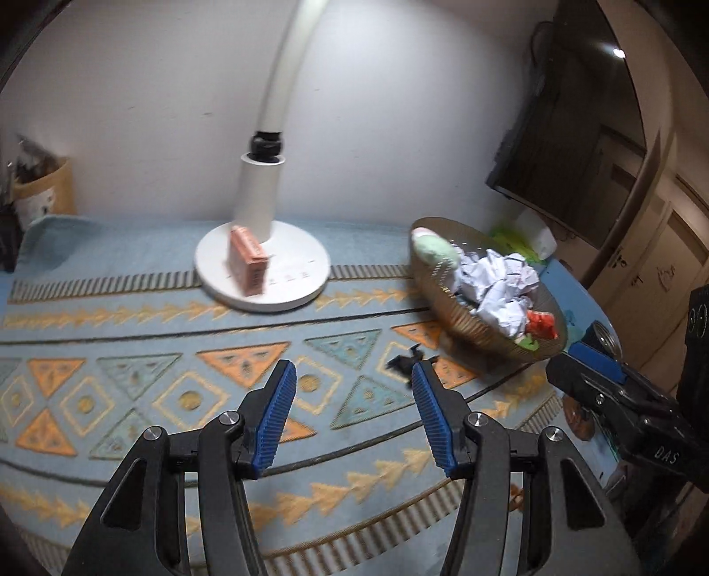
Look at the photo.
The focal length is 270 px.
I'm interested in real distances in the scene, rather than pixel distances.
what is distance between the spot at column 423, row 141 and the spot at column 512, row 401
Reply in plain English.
approx 39.3 centimeters
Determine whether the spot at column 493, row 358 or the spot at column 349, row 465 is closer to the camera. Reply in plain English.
The spot at column 349, row 465 is nearer the lens.
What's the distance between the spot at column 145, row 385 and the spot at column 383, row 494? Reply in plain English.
About 20.3 centimeters.
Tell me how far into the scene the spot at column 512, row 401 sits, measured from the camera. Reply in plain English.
Roughly 26.5 centimeters from the viewpoint.
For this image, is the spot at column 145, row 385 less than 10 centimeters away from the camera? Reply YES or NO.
NO
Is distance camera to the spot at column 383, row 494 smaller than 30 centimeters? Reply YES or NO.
YES
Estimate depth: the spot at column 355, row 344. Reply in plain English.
About 26.5 centimeters from the camera.
